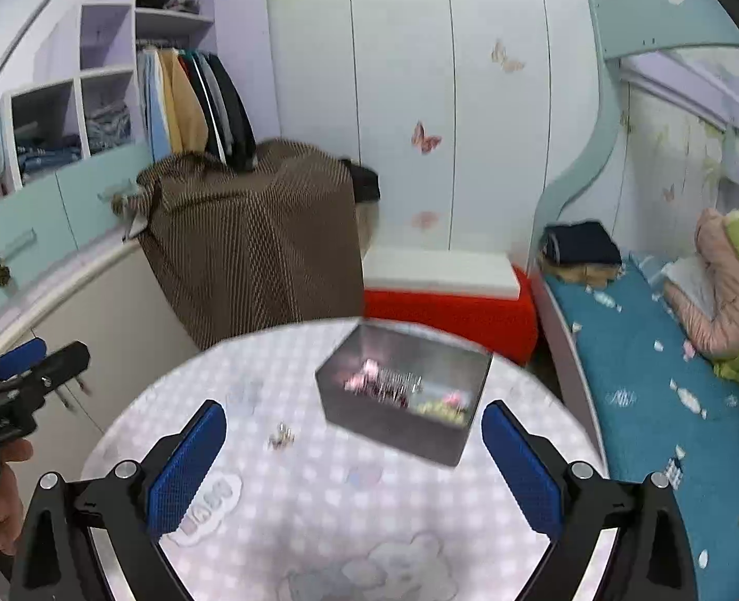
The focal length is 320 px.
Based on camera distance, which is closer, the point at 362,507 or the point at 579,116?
the point at 362,507

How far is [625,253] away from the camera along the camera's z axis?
1.161 metres

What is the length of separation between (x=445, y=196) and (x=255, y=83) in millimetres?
959

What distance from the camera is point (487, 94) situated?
1.010 metres

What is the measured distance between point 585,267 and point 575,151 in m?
0.495

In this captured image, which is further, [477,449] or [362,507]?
[477,449]

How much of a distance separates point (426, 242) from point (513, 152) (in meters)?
0.565

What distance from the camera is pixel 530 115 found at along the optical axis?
3.302ft

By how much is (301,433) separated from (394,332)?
0.141 metres

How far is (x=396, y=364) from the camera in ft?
1.153

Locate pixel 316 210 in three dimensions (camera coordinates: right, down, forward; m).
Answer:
(-0.139, -0.242, 0.830)

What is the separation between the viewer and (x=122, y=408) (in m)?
0.684

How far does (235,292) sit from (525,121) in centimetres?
122.7

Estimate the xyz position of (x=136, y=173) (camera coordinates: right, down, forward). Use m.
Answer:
(-0.728, -0.415, 0.758)

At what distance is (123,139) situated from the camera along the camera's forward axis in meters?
0.726

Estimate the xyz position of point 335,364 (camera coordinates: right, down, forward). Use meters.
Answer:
(-0.033, 0.062, 0.307)

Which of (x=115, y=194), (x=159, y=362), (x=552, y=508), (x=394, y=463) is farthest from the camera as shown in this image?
(x=159, y=362)

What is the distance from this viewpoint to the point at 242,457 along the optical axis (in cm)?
27.2

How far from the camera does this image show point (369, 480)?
0.830 feet

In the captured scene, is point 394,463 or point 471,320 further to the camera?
point 471,320

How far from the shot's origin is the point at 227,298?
2.688 ft

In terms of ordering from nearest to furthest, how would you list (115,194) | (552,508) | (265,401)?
(552,508)
(265,401)
(115,194)

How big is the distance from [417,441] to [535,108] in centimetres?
131.0
